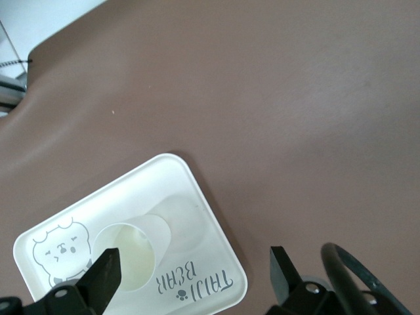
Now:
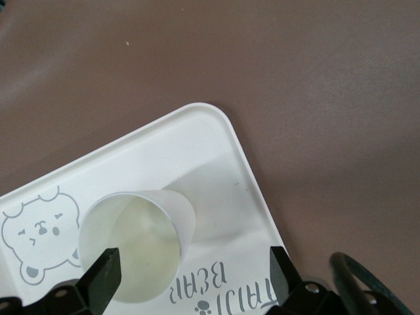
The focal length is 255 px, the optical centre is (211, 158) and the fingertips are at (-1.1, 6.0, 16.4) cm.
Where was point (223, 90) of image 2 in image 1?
[181, 142]
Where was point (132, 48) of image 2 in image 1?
[117, 116]
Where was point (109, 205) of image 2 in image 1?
[110, 230]
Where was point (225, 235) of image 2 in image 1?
[192, 242]
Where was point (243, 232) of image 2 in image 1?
[204, 239]
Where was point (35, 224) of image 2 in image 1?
[57, 245]
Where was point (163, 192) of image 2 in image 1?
[146, 216]
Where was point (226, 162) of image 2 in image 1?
[188, 191]
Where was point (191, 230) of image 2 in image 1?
[168, 240]
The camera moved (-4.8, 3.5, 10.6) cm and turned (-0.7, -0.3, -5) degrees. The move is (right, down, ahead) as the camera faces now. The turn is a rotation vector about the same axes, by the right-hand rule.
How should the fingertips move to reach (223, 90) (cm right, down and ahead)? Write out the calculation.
Match in image 1: (181, 142)
Lens distortion: small
Corrected for the turn = (181, 142) rotated by (0.7, 0.3, 5) degrees = (184, 136)
Disparity in y = 136 - 90 = 46 px
Pixels from centre = 136 - 158 = -22 px
Depth = (focal length × move down - pixels from centre × move ahead) / disparity = (255 × 3.5 - (-22) × 10.6) / 46 = (892.5 - (-233.2)) / 46 = 1125.7 / 46 = 24.5 cm
Right of the camera = (x - centre x) × depth / focal length = (223 - 211) × 24.5 / 255 = 1.2 cm
Down from the camera = (y - centre y) × depth / focal length = (90 - 158) × 24.5 / 255 = -6.5 cm
From the fingertips = (right, down, depth) - fingertips = (1.2, -6.5, 24.5) - (-1.1, 6.0, 16.4) = (2.3, -12.5, 8.1) cm
Between the fingers? no
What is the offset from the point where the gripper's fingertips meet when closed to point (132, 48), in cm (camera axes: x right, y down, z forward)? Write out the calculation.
Match in image 1: (117, 116)
Lens distortion: small
Corrected for the turn = (117, 116) rotated by (0.7, 0.3, 5) degrees = (122, 105)
Disparity in y = 105 - 48 = 57 px
Pixels from centre = 105 - 158 = -53 px
Depth = (focal length × move down - pixels from centre × move ahead) / disparity = (255 × 3.5 - (-53) × 10.6) / 57 = (892.5 - (-561.8)) / 57 = 1454.3 / 57 = 25.5 cm
Right of the camera = (x - centre x) × depth / focal length = (132 - 211) × 25.5 / 255 = -7.9 cm
Down from the camera = (y - centre y) × depth / focal length = (48 - 158) × 25.5 / 255 = -11.0 cm
From the fingertips = (right, down, depth) - fingertips = (-7.9, -11.0, 25.5) - (-1.1, 6.0, 16.4) = (-6.8, -17.0, 9.1) cm
Between the fingers? no
